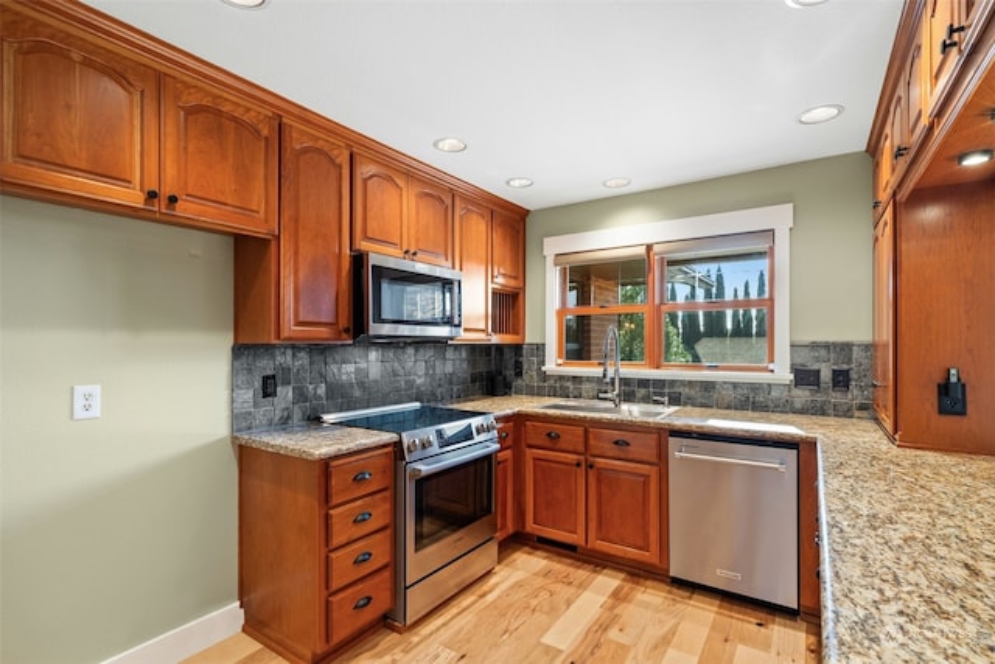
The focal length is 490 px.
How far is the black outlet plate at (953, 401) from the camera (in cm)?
184.7
